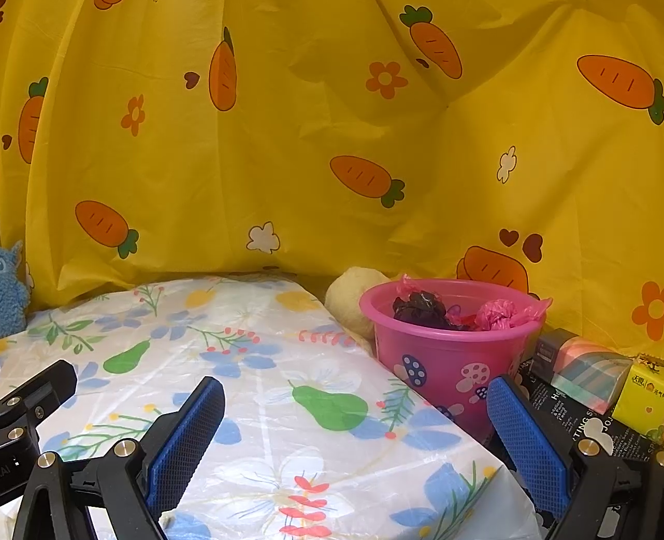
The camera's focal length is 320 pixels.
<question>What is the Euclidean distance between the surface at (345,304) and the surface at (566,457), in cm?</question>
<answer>My estimate is 51.5 centimeters.</answer>
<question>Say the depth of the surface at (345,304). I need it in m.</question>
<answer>Roughly 0.567 meters from the viewpoint.</answer>
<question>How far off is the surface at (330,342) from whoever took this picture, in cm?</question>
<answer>It's 42.0 centimeters away.</answer>
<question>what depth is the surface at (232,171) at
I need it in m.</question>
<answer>I'd say 0.507 meters.</answer>
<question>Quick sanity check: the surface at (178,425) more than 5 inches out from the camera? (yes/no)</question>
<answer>no</answer>
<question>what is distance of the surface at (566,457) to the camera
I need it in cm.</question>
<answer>Approximately 5.4 centimeters.</answer>
